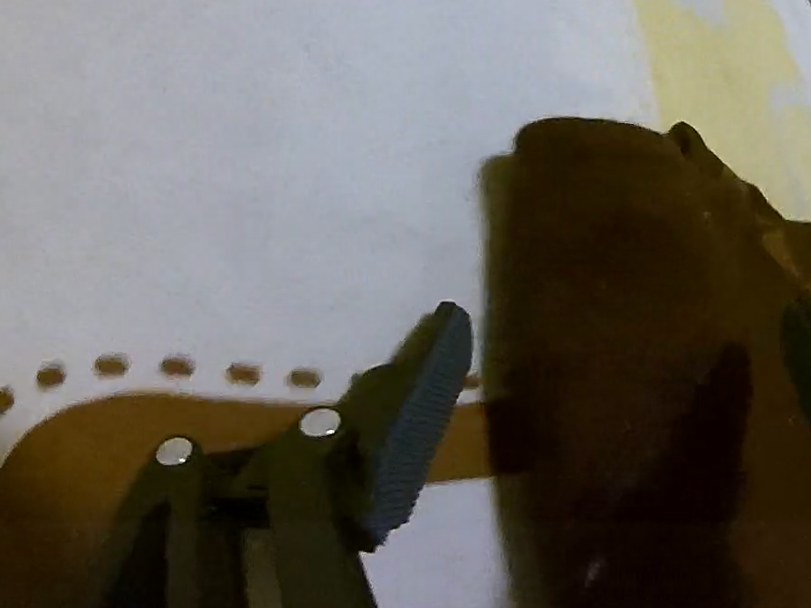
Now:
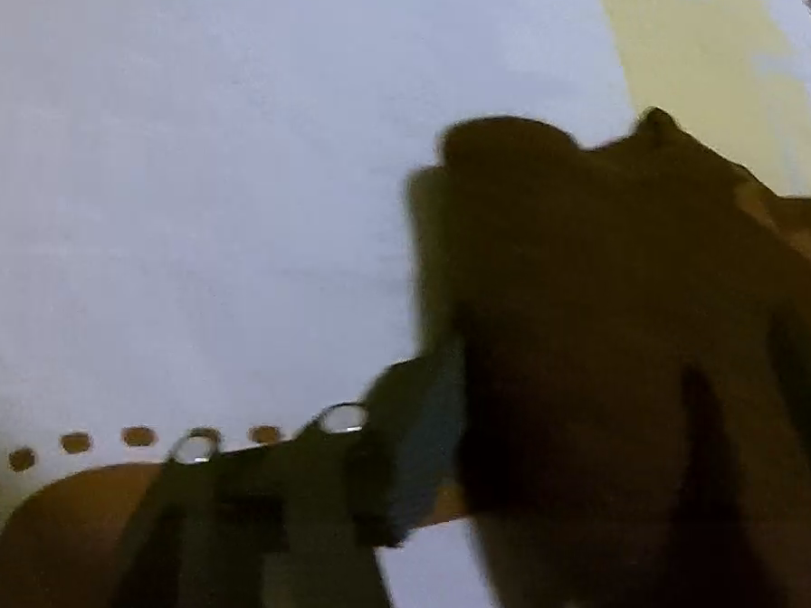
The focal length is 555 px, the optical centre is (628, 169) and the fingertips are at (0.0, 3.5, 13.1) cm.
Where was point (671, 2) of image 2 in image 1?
[701, 23]
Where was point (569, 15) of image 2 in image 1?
[611, 27]
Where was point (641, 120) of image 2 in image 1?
[671, 134]
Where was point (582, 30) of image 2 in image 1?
[621, 42]
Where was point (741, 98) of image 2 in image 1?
[758, 118]
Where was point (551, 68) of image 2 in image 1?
[592, 76]
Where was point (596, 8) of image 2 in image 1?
[634, 23]
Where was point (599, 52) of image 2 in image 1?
[635, 65]
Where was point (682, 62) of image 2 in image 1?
[707, 85]
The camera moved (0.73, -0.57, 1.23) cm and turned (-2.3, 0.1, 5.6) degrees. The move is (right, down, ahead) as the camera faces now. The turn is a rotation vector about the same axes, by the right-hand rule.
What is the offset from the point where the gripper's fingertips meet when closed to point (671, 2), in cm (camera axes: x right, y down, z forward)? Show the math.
In image 1: (701, 23)
Lens distortion: too large to triangulate
Estimated depth ≈ 22.9 cm
Right of the camera ≈ 1.8 cm
Down from the camera ≈ -7.2 cm
Offset = (right, down, depth) - fingertips = (1.8, -7.2, 22.9) - (0.0, 3.5, 13.1) = (1.8, -10.7, 9.8) cm
Is that point where the fingertips would close? no
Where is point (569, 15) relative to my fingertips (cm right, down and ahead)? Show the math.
In image 1: (611, 27)
Lens distortion: small
Without the rotation = (611, 27) rotated by (2.3, -0.1, -5.6) degrees = (595, 5)
Shift in x = 595 - 569 = 26 px
Pixels from centre = 595 - 628 = -33 px
Depth = (focal length * move right - pixels from centre * move ahead) / shift = (555 * 0.73 - (-33) * 1.23) / 26 = (405.15 - (-40.59)) / 26 = 445.74 / 26 = 17.1 cm
Right of the camera = (x - centre x) * depth / focal length = (569 - 628) * 17.1 / 555 = -1.8 cm
Down from the camera = (y - centre y) * depth / focal length = (15 - 169) * 17.1 / 555 = -4.7 cm
Offset = (right, down, depth) - fingertips = (-1.8, -4.7, 17.1) - (0.0, 3.5, 13.1) = (-1.8, -8.2, 4.0) cm
Is that point where the fingertips would close? no
